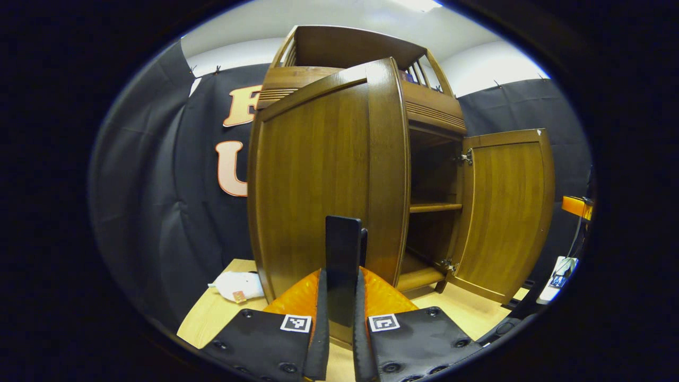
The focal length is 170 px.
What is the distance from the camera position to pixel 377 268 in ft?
0.481

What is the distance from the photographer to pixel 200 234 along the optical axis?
691 millimetres

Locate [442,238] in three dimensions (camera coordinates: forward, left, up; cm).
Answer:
(48.5, -35.5, -17.4)

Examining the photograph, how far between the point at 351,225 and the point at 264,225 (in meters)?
0.228

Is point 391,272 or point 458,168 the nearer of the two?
point 391,272

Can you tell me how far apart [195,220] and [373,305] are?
3.291 feet

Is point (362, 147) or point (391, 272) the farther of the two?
point (362, 147)

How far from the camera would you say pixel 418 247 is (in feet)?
2.078

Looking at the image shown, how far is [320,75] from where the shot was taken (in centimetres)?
30.4

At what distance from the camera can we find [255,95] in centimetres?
72.8

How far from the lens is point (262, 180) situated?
0.285 metres

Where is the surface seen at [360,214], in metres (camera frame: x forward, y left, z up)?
(0.163, -0.022, -0.023)

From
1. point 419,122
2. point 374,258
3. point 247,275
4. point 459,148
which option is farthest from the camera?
point 247,275

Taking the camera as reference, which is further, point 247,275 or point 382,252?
point 247,275

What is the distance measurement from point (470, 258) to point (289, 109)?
60.1 cm

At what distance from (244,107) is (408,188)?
978 mm

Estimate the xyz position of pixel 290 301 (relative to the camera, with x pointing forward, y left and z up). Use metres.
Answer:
(0.083, 0.030, -0.076)

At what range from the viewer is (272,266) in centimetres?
29.3

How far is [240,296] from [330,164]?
0.543 meters

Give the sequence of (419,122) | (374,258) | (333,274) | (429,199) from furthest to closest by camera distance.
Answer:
(429,199), (419,122), (374,258), (333,274)

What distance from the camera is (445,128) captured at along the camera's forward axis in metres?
0.356

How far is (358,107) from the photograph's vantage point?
161 mm

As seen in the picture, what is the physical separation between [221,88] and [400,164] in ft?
3.975
